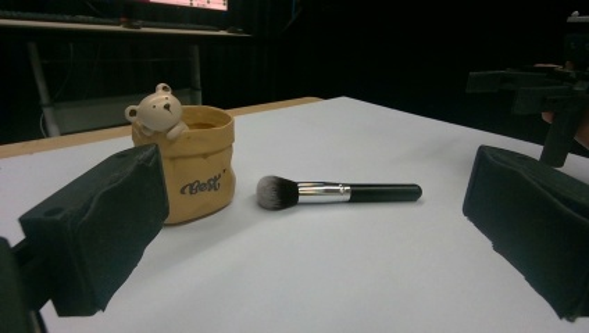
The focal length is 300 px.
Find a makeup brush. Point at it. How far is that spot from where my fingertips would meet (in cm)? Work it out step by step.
Where the fingertips would meet: at (321, 171), depth ≈ 11.2 cm
Makeup brush: at (281, 192), depth ≈ 26.7 cm
Ahead = object depth - fingertip depth = 26.7 - 11.2 = 15.5 cm
Right of the fingertips ≈ -2.1 cm
Down from the fingertips ≈ 2.1 cm
Distance = sqrt(ahead^2 + right^2 + down^2) = sqrt(15.5^2 + (-2.1)^2 + 2.1^2) = 15.8 cm
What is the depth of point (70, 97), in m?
1.519
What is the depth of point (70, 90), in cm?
150.7
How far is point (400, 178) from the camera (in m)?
0.354
